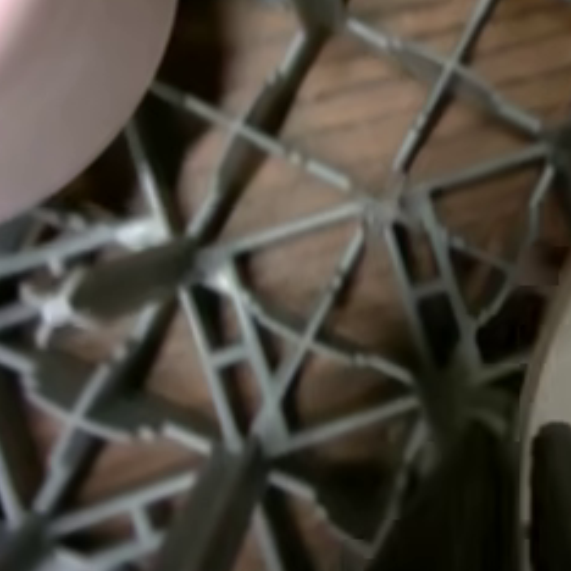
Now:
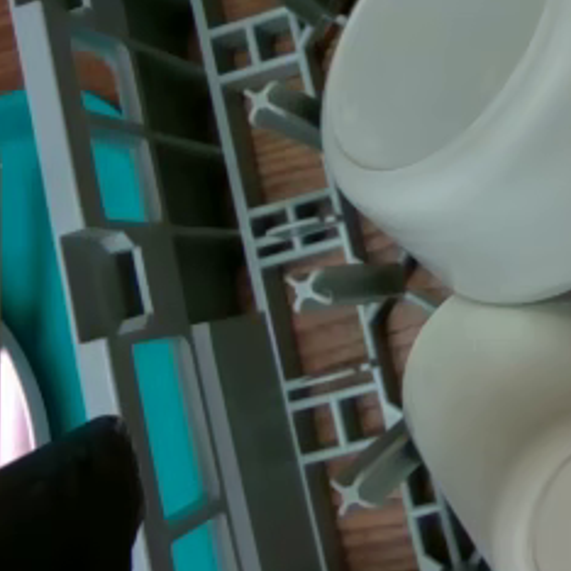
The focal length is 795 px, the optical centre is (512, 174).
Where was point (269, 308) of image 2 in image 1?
out of view
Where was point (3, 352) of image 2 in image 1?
out of view
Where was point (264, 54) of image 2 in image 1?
out of view
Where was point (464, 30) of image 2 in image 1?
out of view
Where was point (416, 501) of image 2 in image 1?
out of view
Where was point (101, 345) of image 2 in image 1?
out of view
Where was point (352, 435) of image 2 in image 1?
out of view
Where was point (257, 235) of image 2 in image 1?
out of view
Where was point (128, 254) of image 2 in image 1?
out of view
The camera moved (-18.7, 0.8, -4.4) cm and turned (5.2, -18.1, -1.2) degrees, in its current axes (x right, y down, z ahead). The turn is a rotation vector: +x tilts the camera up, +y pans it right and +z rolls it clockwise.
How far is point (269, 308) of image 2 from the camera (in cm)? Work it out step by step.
Match in image 1: out of view, so can't triangulate
Estimated depth ≈ 28.4 cm
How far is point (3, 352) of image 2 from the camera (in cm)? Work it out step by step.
Match in image 1: out of view, so can't triangulate
Estimated depth ≈ 28.8 cm
